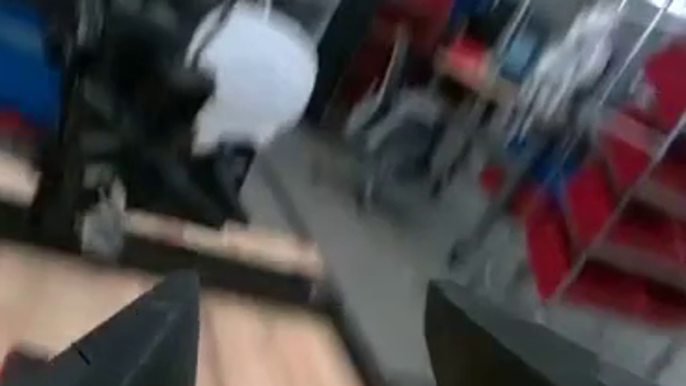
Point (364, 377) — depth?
70 cm

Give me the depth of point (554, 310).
321 cm

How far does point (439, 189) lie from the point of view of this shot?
456 cm

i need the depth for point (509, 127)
383 cm

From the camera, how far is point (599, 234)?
300 cm

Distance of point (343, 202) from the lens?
372 cm

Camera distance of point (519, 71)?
408 cm

